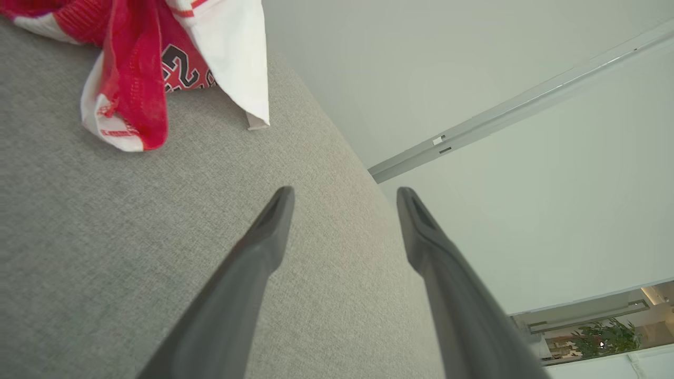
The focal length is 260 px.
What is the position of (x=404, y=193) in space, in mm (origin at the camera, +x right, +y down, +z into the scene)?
(26, 5, 98)

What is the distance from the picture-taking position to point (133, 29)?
0.14 m

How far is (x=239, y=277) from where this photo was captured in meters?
0.07

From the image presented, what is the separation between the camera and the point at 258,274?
0.07 metres

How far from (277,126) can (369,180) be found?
222 mm

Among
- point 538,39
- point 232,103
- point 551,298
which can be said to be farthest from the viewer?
point 551,298

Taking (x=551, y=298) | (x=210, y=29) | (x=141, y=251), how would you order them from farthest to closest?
(x=551, y=298), (x=210, y=29), (x=141, y=251)

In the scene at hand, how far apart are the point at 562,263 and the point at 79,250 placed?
1.32m

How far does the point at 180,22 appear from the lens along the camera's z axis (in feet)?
0.47

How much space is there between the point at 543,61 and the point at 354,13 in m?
0.46

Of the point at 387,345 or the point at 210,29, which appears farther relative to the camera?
the point at 387,345

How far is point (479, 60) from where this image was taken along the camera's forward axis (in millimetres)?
606

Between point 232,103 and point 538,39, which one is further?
point 538,39

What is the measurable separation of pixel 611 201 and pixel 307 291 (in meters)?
1.05

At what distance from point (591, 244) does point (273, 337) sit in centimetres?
118.7

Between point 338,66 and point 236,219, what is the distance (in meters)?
0.58

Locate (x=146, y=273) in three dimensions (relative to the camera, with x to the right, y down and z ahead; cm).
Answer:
(-10.0, 4.9, 13.1)

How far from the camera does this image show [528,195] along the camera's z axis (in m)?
0.80

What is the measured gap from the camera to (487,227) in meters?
0.90

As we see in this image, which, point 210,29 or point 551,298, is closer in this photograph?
point 210,29

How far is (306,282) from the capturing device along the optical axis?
217 mm

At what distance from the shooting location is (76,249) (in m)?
0.11

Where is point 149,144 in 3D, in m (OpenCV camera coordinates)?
(-0.107, -0.021, 0.144)
